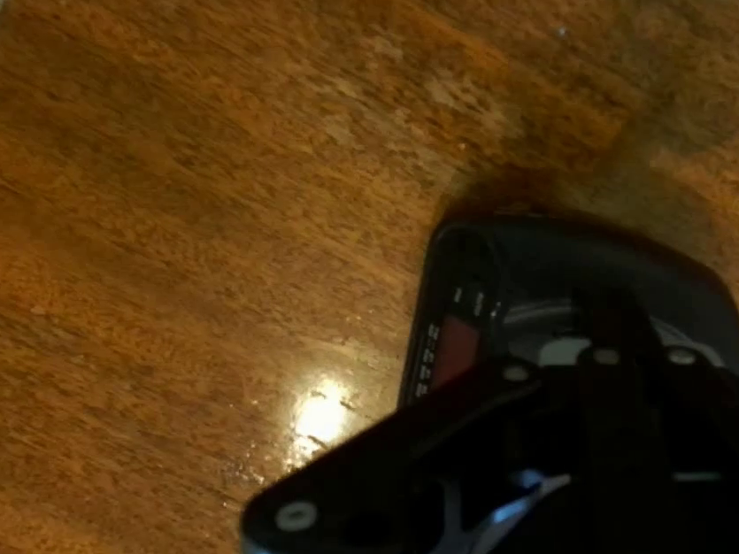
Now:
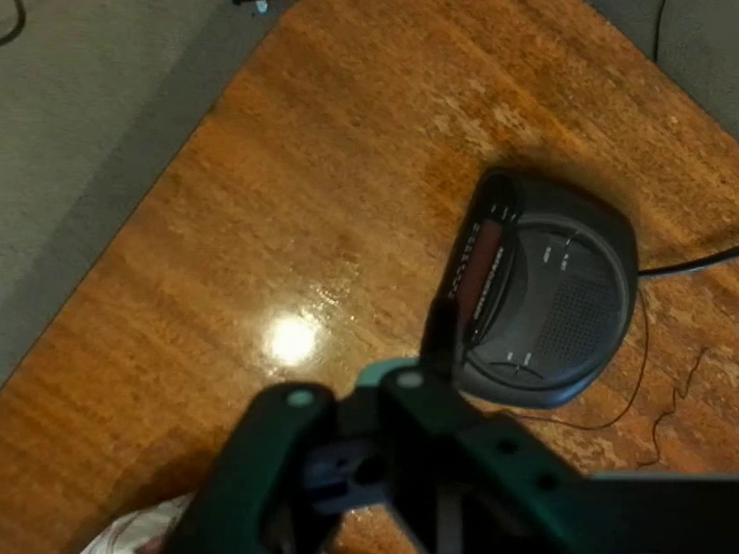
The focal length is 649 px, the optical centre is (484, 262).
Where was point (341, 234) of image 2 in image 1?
[208, 359]
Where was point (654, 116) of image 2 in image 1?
[723, 35]
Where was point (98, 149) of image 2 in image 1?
hidden
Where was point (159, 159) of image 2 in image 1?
hidden
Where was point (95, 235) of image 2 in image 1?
hidden
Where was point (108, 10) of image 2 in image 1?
hidden
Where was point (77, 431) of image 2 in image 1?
out of view
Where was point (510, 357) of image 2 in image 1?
out of view
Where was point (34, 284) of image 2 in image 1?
hidden
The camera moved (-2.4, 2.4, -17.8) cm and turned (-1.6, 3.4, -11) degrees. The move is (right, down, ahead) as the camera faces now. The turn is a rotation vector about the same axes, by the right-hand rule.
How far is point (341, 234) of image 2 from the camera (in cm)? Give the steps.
Match in image 1: (208, 359)
Lens distortion: small
Corrected for the turn = (208, 359) rotated by (1.6, -3.4, 11) degrees = (150, 284)
Parallax in x = 150 − 341 = -191 px
Pixels from centre = 150 − 484 = -334 px
Depth = (focal length × move right − pixels from centre × move ahead) ÷ parallax = (649 × (-2.4) − (-334) × (-17.8)) ÷ (-191) = (-1557.6 − 5945.2) ÷ (-191) = -7502.8 ÷ (-191) = 39.3 cm
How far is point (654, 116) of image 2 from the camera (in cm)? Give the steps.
Match in image 1: (723, 35)
Lens distortion: small
Corrected for the turn = (723, 35) rotated by (1.6, -3.4, 11) degrees = (722, 65)
Parallax in x = 722 − 654 = 68 px
Pixels from centre = 722 − 484 = 238 px
Depth = (focal length × move right − pixels from centre × move ahead) ÷ parallax = (649 × (-2.4) − 238 × (-17.8)) ÷ 68 = (-1557.6 − (-4236.4)) ÷ 68 = 2678.8 ÷ 68 = 39.4 cm
